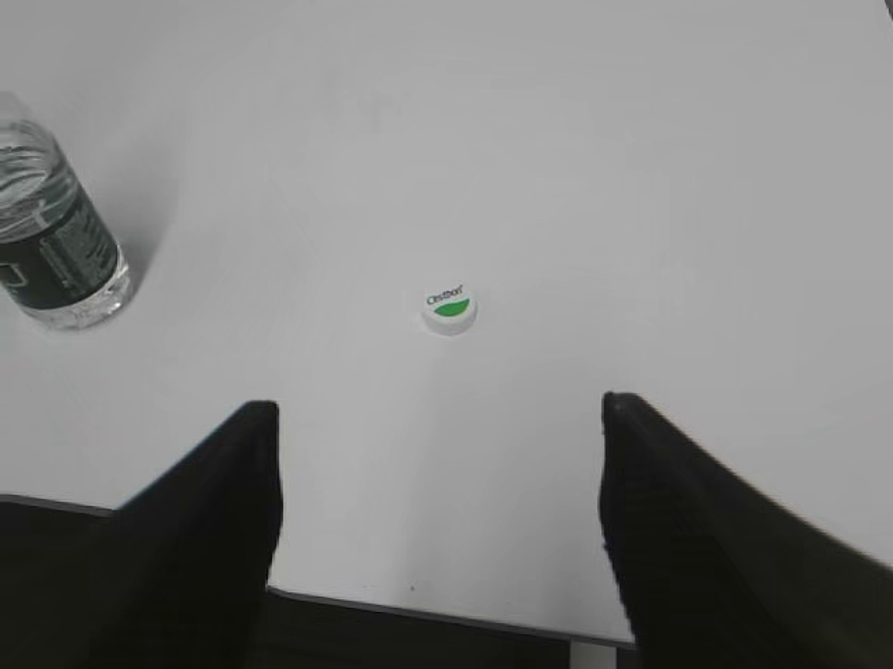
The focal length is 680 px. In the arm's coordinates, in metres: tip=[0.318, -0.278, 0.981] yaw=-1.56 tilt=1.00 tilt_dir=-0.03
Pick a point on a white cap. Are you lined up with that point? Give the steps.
White cap: at (451, 305)
Spot straight below the gripper: (406, 634)
Error right in the image ≈ 0.023 m
Error up in the image ≈ 0.162 m
Image right, in the arm's axes = (cos(yaw), sin(yaw)) = (cos(-1.56), sin(-1.56)) = (0.011, -1.000)
Image up, in the arm's axes = (-sin(yaw), cos(yaw)) = (1.000, 0.011)
Move = error right × image right + error up × image up = 0.023 × (0.011, -1.000) + 0.162 × (1.000, 0.011) = (0.162, -0.021) m
Goal = tip + move = (0.318, -0.278) + (0.162, -0.021) = (0.480, -0.299) m
Length of the move = √(0.162² + (-0.021)²) = 0.163 m
Lined up (within 0.02 m)? 0.163 ≥ 0.02, so no
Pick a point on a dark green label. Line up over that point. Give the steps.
Dark green label: at (53, 268)
Spot straight below the gripper: (406, 634)
Error right in the image ≈ -0.170 m
Error up in the image ≈ 0.154 m
Image right, in the arm's axes = (cos(yaw), sin(yaw)) = (cos(-1.56), sin(-1.56)) = (0.011, -1.000)
Image up, in the arm's axes = (-sin(yaw), cos(yaw)) = (1.000, 0.011)
Move = error right × image right + error up × image up = -0.170 × (0.011, -1.000) + 0.154 × (1.000, 0.011) = (0.152, 0.172) m
Goal = tip + move = (0.318, -0.278) + (0.152, 0.172) = (0.470, -0.106) m
Length of the move = √(0.152² + 0.172²) = 0.230 m
Lined up to begin with (within 0.02 m)? 0.230 ≥ 0.02, so no
